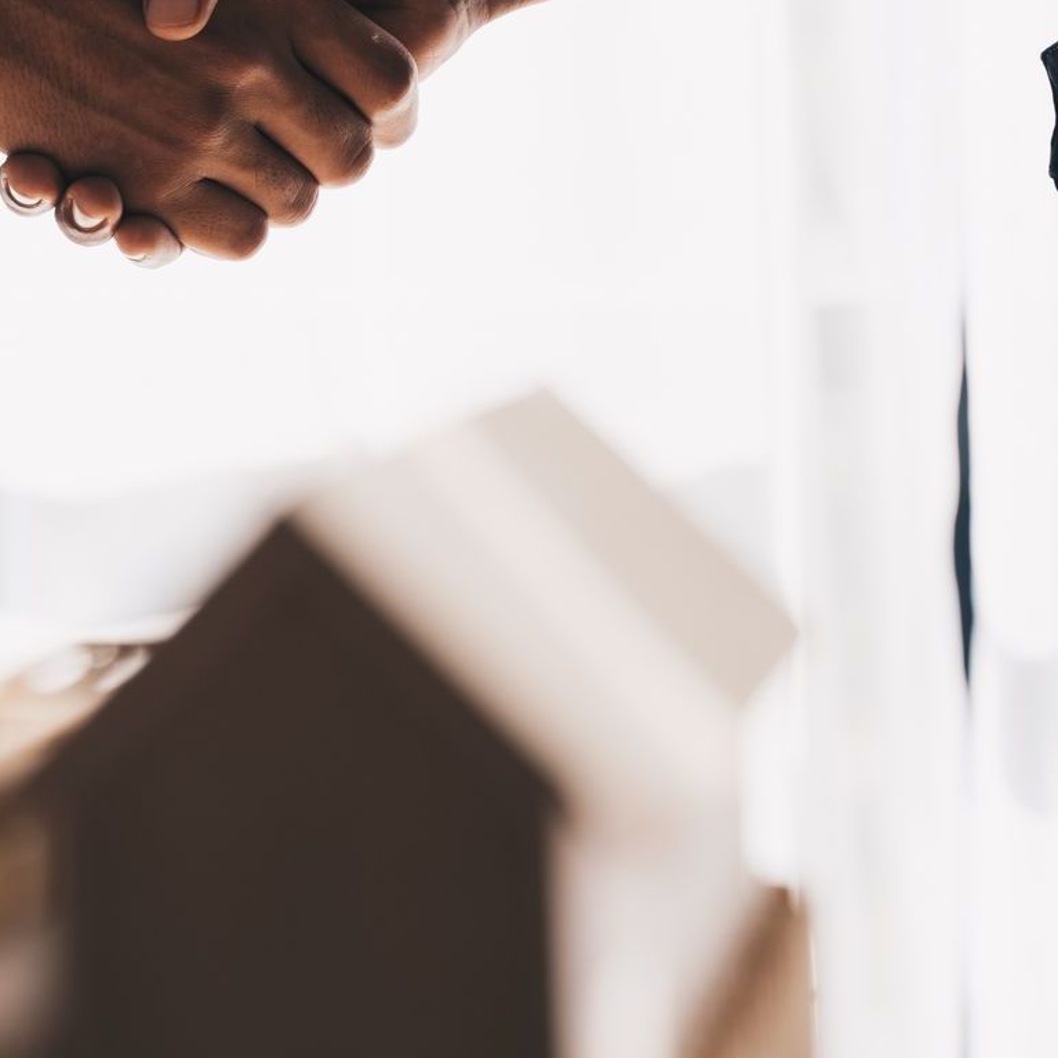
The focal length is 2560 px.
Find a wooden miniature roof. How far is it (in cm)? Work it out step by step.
Pixel: (509, 611)
Edges: (213, 596), (791, 633)
Apparent size = sqrt((791 - 213)^2 + (633 - 596)^2) = 579 px
True size ≈ 10.3 cm
Distance from the camera = focal length * true size / apparent size = 2560 * 10.3 / 579 = 45.5 cm
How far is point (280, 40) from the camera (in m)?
0.937
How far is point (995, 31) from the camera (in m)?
1.191
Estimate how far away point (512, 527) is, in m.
0.470
